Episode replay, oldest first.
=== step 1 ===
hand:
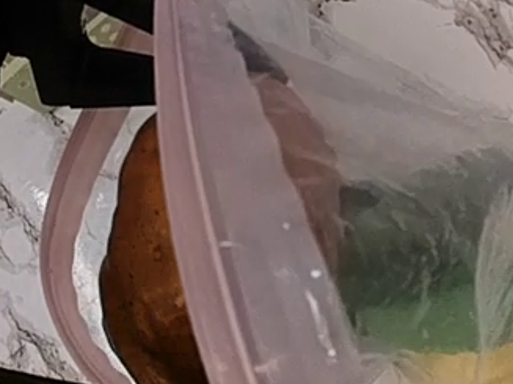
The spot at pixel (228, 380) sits 7.3cm from the camera.
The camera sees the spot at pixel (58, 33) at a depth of 13.4cm.
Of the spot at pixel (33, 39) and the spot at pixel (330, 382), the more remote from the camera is the spot at pixel (33, 39).
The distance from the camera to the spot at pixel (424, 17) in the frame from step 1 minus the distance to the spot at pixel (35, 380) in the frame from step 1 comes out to 29.7cm.
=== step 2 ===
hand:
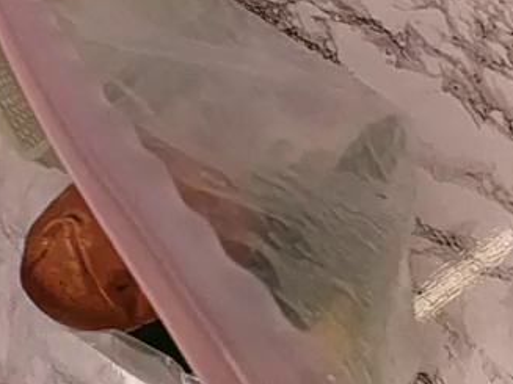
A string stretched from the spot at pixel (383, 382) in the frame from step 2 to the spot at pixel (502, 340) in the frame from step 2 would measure 9.5cm.
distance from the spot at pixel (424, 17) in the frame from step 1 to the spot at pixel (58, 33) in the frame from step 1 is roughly 31.4cm
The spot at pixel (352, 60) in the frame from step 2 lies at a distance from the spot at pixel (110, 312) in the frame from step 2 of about 38.7cm.
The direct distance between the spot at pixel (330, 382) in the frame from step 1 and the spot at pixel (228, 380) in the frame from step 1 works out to 1.7cm.
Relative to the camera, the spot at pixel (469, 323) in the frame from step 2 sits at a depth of 37.0cm.
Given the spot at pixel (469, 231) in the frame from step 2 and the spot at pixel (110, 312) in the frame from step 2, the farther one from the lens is the spot at pixel (469, 231) in the frame from step 2.
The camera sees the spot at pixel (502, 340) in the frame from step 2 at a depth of 36.0cm.
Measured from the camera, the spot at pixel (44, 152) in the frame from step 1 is 41.9cm away.
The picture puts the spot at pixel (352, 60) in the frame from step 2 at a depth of 45.7cm.
